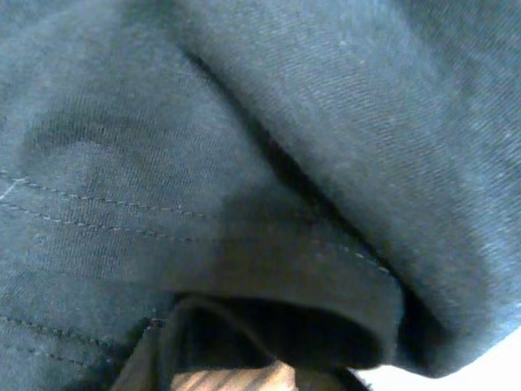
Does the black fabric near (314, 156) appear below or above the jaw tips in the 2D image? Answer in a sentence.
The black fabric near (314, 156) appears above the jaw tips in the 2D image.

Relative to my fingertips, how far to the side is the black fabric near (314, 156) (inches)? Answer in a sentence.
Seen from the wrist camera, the black fabric near (314, 156) is offset from the fingertips by 0.7 inches right.

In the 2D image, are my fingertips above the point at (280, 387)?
Yes.

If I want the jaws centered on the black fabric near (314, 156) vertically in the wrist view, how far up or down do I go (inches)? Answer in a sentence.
In the wrist view, the vertical jog that puts the tool tip in line with the black fabric near (314, 156) is 1.9 inches up.

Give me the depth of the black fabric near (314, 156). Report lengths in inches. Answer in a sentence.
The camera is separated from the black fabric near (314, 156) by 3.1 inches.

